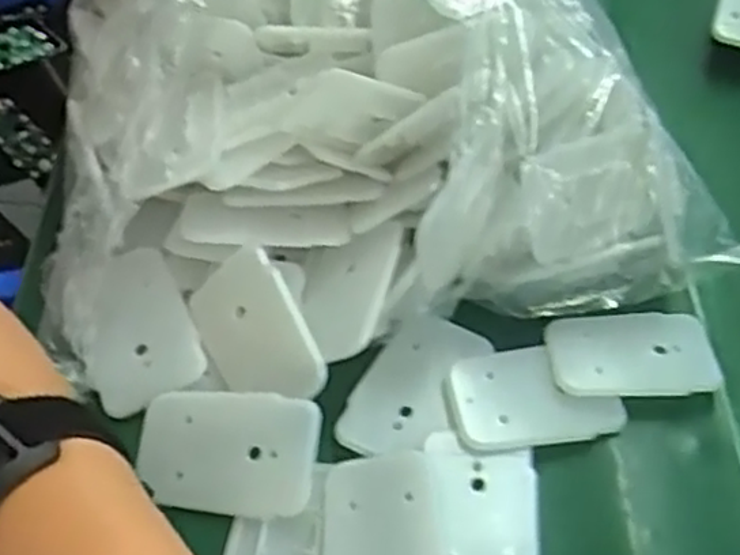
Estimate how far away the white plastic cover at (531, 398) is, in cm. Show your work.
Endpoints: (453, 422), (622, 400)
Physical size ≈ 6.8 cm
Apparent size = sqrt((622 - 453)^2 + (422 - 400)^2) = 170 px
Focal length ≈ 870 px
Distance = focal length * physical size / apparent size = 870 * 6.8 / 170 = 34.8 cm
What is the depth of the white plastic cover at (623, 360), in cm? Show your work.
Endpoints: (547, 353), (714, 353)
Physical size ≈ 6.9 cm
Apparent size = 714 - 547 = 167 px
Distance = focal length * physical size / apparent size = 870 * 6.9 / 167 = 35.9 cm
